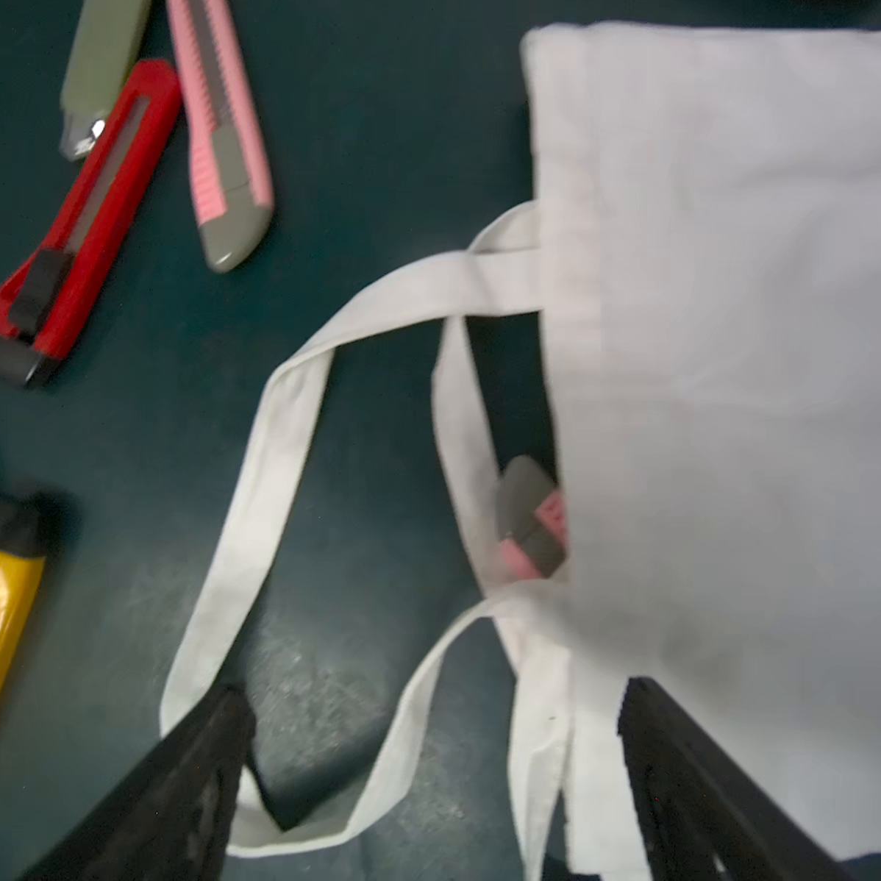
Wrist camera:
Q1. Need to align with the pouch at (x=812, y=381): what's my horizontal and vertical correction, in m? Use signs: + is left and down.
A1. [-0.139, -0.024]

Q2. How much reach is still needed along the approach axis to get level with the pouch at (x=812, y=381), in m?
A2. 0.109

